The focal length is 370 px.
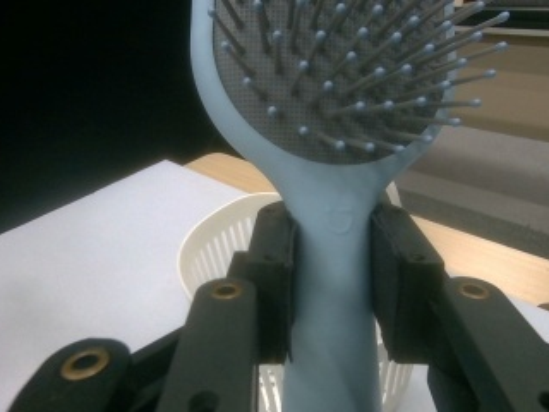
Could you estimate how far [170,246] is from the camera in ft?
1.37

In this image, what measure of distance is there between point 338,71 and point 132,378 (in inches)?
2.91

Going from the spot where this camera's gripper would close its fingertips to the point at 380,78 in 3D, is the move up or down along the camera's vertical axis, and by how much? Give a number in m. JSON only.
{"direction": "up", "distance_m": 0.038}

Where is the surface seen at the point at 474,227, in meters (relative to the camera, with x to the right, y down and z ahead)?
(0.820, 0.088, 1.477)

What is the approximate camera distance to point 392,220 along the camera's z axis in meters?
0.09

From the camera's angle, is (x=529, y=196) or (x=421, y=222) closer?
(x=421, y=222)

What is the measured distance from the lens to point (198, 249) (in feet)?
0.86

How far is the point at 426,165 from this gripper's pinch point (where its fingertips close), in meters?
1.98

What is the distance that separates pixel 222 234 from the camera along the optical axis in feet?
0.93

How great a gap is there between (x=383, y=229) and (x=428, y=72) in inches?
1.49

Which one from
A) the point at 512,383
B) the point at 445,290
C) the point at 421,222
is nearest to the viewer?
the point at 512,383

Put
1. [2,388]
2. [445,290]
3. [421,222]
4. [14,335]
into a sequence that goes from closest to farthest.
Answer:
[445,290] < [2,388] < [14,335] < [421,222]

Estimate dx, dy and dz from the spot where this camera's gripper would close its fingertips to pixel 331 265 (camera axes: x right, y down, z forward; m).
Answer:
(-0.001, 0.006, -0.022)

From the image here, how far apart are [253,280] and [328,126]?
0.133 feet

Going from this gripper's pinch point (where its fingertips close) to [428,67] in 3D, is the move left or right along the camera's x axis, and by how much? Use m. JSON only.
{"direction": "right", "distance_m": 0.022}

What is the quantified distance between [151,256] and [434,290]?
37.3 cm

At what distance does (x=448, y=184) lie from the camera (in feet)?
5.75

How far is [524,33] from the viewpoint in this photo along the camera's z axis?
1.22 metres

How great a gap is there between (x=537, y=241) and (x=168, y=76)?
1.42m

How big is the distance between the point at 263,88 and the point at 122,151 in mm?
670

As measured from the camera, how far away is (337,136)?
8.9cm

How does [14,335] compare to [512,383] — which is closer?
[512,383]

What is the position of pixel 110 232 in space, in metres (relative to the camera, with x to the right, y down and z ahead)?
(-0.193, 0.031, 0.450)

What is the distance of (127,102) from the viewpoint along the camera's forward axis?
68.0 centimetres

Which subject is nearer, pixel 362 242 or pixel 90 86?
pixel 362 242

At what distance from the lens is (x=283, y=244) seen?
81 millimetres

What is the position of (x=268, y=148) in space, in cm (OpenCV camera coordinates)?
(-0.1, -1.4, 9.0)
